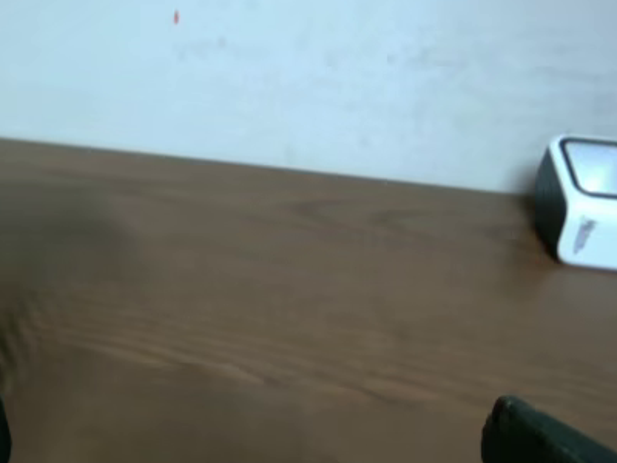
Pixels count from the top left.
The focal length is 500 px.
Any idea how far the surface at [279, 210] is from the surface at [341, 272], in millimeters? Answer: approx. 119 mm
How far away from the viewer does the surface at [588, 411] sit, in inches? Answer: approx. 13.8 in
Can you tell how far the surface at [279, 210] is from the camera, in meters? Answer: approx. 0.540 m
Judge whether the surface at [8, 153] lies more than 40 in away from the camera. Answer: no
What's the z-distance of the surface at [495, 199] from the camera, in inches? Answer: approx. 24.4 in
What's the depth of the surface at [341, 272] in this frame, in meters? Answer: approx. 0.456 m
